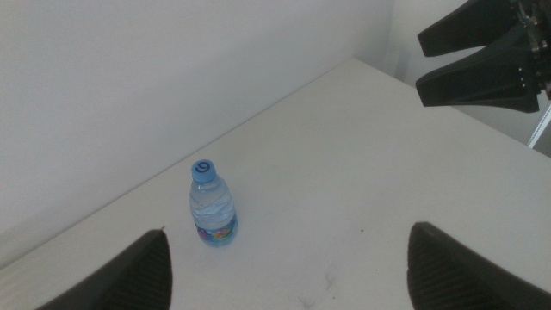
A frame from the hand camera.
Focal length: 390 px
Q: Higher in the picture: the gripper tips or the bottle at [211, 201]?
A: The bottle at [211, 201] is higher in the picture.
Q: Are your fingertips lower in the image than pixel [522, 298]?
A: No.
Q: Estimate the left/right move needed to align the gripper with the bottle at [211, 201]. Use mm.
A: Maybe 93 mm left.
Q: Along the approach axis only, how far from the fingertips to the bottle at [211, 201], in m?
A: 0.383 m ahead.
